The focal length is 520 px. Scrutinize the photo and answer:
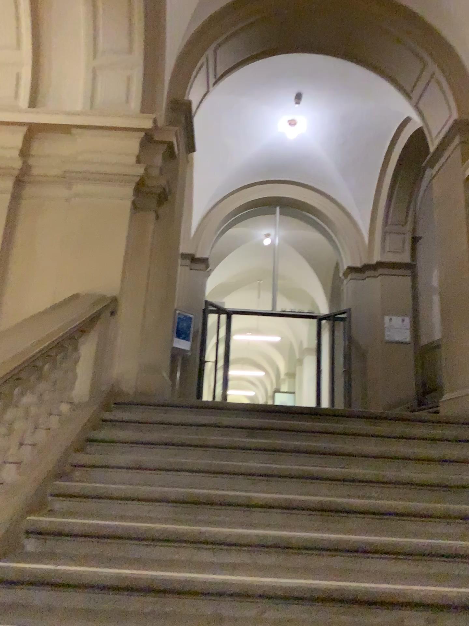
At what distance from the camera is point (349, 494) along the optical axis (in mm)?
3121

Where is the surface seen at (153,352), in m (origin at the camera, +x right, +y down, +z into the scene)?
(-0.77, 0.38, 4.88)

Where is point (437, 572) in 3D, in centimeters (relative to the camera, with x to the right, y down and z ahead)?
(96, 124, 247)

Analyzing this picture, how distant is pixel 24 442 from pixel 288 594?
1.61 metres

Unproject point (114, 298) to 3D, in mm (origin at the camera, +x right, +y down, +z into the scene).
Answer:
(-1036, -111, 4465)

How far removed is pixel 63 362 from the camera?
11.6ft

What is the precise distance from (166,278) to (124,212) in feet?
2.42

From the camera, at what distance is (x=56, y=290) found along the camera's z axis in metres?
4.55

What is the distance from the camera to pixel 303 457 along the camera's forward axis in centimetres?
352

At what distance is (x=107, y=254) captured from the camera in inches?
180

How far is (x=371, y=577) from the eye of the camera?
2.40 meters

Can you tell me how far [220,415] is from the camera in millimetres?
4117

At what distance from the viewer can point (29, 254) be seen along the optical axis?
467cm

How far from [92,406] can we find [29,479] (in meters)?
1.16

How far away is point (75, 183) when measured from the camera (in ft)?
15.5
